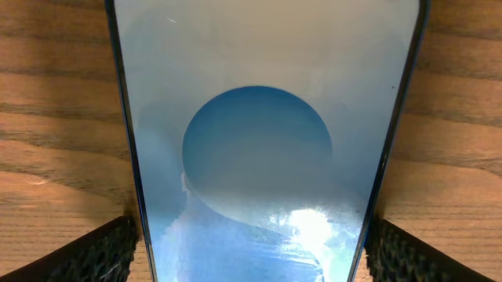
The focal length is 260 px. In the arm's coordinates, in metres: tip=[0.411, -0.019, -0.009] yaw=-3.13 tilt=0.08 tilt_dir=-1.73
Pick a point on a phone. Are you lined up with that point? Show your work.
Phone: pixel (263, 81)
Going straight down, the gripper lands at: (250, 231)
Gap right in the image ~ 0.004 m
Gap up in the image ~ 0.057 m
Image right, in the arm's axes = (cos(yaw), sin(yaw)) = (cos(-3.13), sin(-3.13)) = (-1.000, -0.012)
Image up, in the arm's axes = (-sin(yaw), cos(yaw)) = (0.012, -1.000)
Move = gap right * image right + gap up * image up = 0.004 * (-1.000, -0.012) + 0.057 * (0.012, -1.000) = (-0.003, -0.057) m
Goal = tip + move = (0.411, -0.019) + (-0.003, -0.057) = (0.408, -0.076) m
Distance to move = sqrt((-0.003)**2 + (-0.057)**2) = 0.057 m
Lined up (within 0.02 m)? 0.057 >= 0.02, so no
